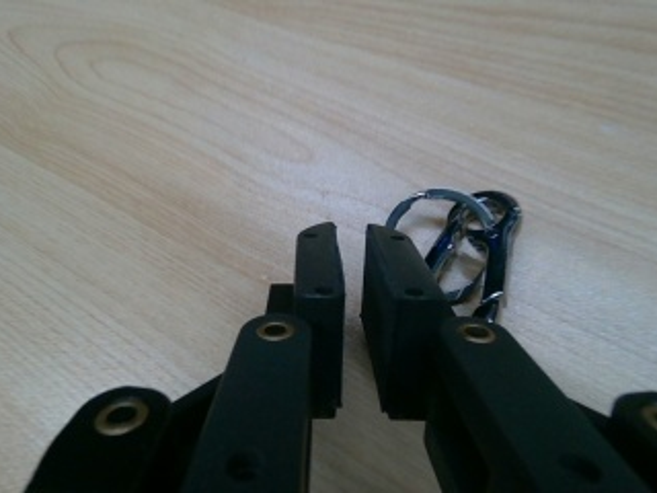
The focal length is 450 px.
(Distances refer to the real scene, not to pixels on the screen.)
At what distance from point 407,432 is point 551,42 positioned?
0.430 ft

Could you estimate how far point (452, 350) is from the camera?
6.8 centimetres

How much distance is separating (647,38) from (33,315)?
0.207 metres

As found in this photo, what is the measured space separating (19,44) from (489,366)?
0.218 meters

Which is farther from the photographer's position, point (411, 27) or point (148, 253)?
point (411, 27)

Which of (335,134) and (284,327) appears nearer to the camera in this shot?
(284,327)

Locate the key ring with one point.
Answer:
(456, 247)

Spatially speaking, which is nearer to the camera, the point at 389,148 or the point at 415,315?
the point at 415,315

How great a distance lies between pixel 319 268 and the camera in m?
0.083

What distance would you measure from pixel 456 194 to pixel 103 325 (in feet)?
0.340

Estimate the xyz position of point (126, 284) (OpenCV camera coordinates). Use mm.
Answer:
(-59, 11, 127)

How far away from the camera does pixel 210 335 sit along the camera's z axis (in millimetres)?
118

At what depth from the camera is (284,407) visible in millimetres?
56

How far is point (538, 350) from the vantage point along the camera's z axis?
10.8 cm

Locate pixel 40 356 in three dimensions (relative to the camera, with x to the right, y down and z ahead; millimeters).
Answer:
(-80, 30, 120)

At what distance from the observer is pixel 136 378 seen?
0.115m

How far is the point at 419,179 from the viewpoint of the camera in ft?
0.432

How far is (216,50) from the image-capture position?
16.5 centimetres
